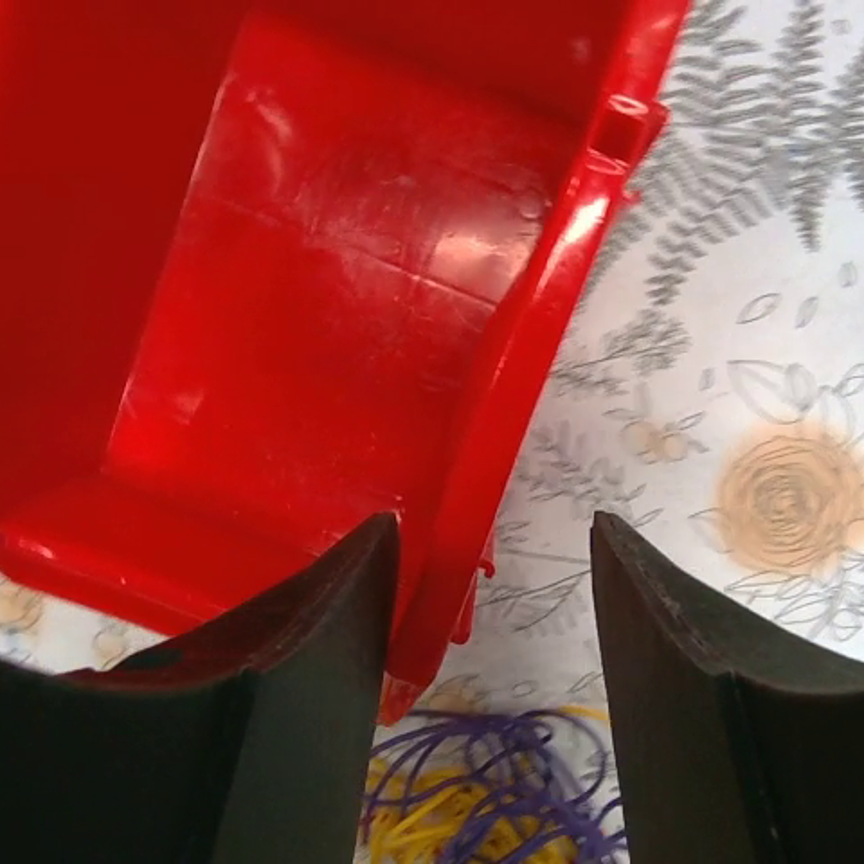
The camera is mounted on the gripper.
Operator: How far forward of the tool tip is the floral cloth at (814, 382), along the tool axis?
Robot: 0.06 metres.
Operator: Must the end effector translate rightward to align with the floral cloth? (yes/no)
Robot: Yes.
